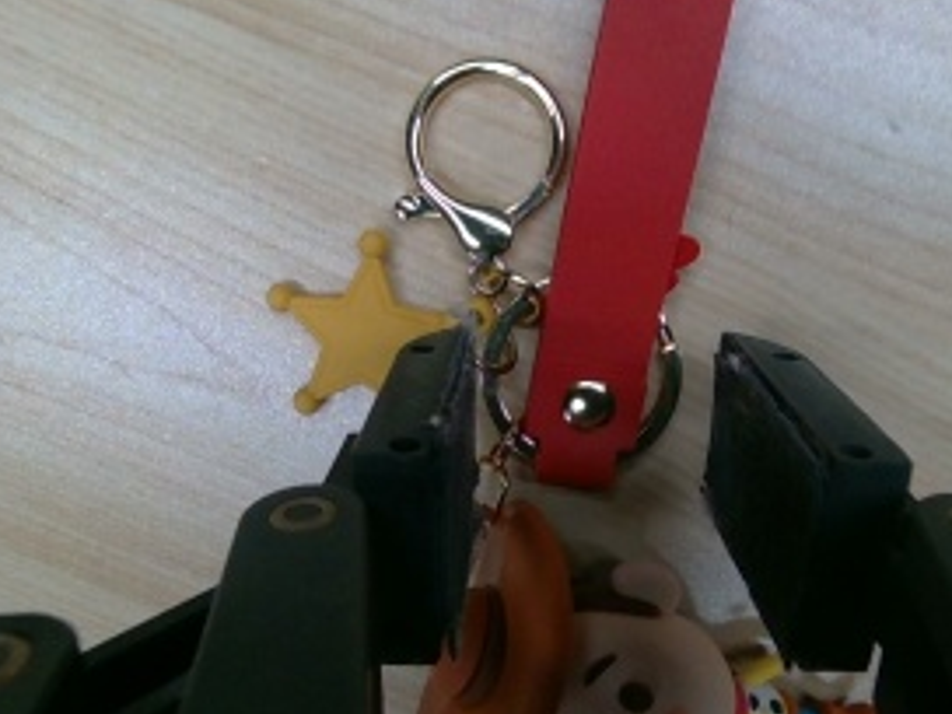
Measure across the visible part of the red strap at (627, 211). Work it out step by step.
True size ≈ 1.4 cm
Edges: (569, 199), (679, 222)
Size in the image = √((679 − 569)² + (222 − 199)²) = 112 px
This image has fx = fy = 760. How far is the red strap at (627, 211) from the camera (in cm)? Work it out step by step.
Depth = focal length × true size ÷ size in the image = 760 × 1.4 ÷ 112 = 9.5 cm
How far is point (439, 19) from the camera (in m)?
0.109
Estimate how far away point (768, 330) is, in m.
0.117
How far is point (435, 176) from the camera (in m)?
0.113
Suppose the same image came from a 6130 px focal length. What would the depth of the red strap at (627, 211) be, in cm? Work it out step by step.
Depth = focal length × true size ÷ size in the image = 6130 × 1.4 ÷ 112 = 76.6 cm
